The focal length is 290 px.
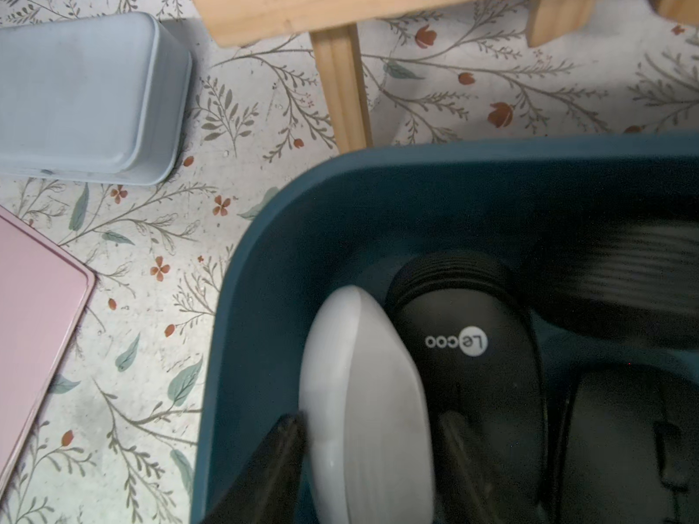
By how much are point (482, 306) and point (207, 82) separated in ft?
0.664

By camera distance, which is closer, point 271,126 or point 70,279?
point 271,126

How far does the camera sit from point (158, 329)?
0.604ft

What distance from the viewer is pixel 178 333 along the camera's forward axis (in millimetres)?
180

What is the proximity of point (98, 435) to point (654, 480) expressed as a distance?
0.271 metres

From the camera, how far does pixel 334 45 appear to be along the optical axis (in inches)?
3.91

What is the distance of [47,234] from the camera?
0.732ft

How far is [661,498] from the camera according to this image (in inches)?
3.18

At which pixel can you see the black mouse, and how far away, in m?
(468, 376), 0.099 m

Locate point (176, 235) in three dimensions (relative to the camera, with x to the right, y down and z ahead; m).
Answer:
(-0.105, -0.015, 0.187)

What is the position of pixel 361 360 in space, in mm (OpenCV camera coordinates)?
(4, 27, 86)

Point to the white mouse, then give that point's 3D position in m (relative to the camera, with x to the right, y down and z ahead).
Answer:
[356,354], at (0.002, 0.026, 0.087)

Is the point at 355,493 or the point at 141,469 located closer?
the point at 355,493

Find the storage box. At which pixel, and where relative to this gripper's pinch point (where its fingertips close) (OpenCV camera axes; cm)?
(261,291), offset (-3.5, -4.1, 0.5)

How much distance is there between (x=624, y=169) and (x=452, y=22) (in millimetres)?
123

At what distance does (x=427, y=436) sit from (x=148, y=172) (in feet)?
0.639

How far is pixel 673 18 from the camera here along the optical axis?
7.6 centimetres

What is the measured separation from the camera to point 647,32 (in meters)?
0.118

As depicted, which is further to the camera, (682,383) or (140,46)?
(140,46)

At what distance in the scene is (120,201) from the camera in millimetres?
204
